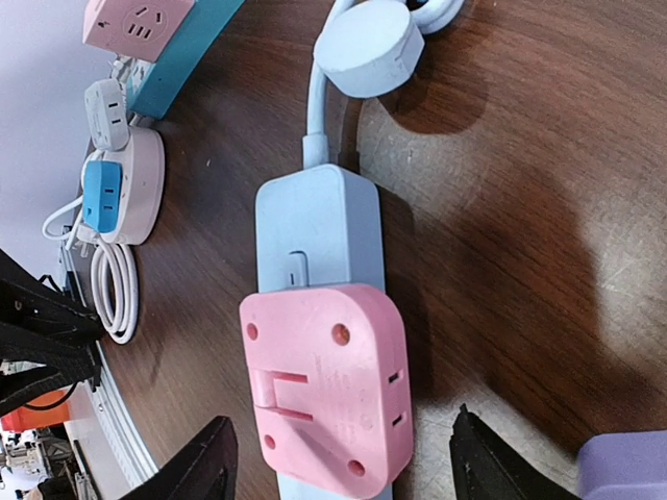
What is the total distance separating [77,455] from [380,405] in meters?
0.874

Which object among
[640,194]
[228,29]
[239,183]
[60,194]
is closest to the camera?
[640,194]

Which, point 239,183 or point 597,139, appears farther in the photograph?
point 239,183

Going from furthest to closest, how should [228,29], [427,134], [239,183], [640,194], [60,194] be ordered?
[60,194]
[228,29]
[239,183]
[427,134]
[640,194]

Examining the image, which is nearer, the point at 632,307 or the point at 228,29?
the point at 632,307

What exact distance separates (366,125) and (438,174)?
0.039m

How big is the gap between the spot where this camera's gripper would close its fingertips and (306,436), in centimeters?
1.2

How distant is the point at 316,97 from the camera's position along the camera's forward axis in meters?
0.134

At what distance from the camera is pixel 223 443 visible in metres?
0.082

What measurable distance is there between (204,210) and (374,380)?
0.165 m

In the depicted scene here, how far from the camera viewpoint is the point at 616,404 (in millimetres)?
81

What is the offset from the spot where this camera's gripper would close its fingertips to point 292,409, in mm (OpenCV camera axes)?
(-16, -5, 8)

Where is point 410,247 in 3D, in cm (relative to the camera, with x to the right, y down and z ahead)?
(2.6, 0.0, 12.8)

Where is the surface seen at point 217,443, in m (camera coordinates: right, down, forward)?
(-0.031, 0.050, 0.077)

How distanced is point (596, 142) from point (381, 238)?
8.6cm

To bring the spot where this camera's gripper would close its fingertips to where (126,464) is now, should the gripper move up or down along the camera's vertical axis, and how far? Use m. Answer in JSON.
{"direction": "down", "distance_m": 0.209}

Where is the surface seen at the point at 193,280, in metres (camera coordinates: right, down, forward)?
(-0.094, 0.021, 0.215)

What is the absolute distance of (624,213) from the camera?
0.274 feet

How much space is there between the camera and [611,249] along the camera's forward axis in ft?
0.283

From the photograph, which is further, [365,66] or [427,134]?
[427,134]

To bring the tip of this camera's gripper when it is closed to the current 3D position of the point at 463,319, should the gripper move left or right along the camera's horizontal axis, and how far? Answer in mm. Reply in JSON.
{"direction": "right", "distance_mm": 41}

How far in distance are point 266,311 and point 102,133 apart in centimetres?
22.9

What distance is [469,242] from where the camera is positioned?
0.377 ft

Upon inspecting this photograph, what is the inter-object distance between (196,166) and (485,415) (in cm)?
21.4

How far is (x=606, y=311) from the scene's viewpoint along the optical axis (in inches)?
3.40

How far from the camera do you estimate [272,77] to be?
0.177 meters

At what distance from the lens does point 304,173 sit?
12.2 cm
